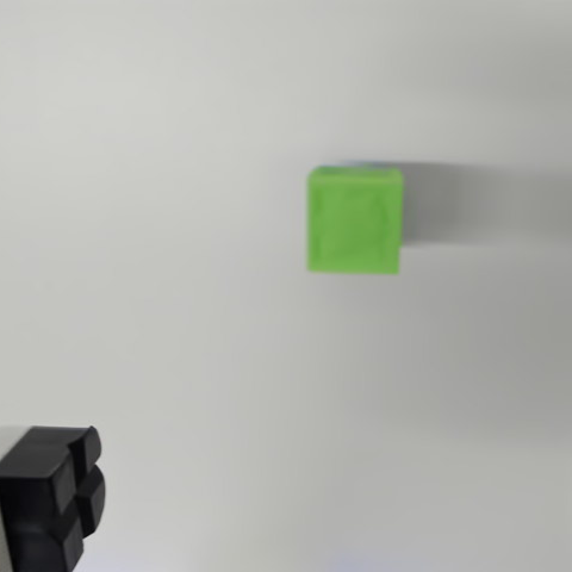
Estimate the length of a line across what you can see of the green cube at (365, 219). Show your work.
Real span ≈ 5.2 cm
Endpoints: (309, 218), (401, 221)
Apparent span = √((401 − 309)² + (221 − 218)²) = 92 px
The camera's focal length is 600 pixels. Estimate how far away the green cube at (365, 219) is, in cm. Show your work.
Distance = focal length × real span ÷ apparent span = 600 × 5.2 ÷ 92 = 33.9 cm
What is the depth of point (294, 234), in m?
0.447
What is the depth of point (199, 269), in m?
0.454
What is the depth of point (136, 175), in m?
0.437
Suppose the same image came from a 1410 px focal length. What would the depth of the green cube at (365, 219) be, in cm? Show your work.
Distance = focal length × real span ÷ apparent span = 1410 × 5.2 ÷ 92 = 79.7 cm
